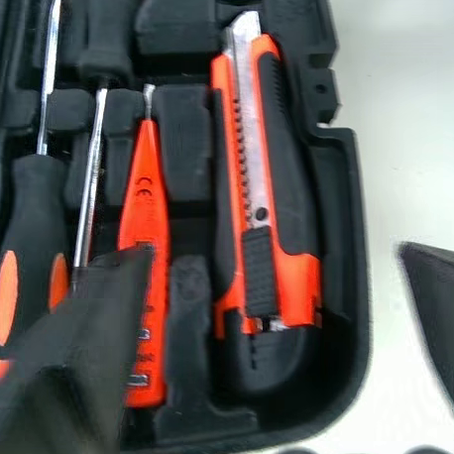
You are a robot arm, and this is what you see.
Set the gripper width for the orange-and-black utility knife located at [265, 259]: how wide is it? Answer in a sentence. I'd estimate 3.5 centimeters.
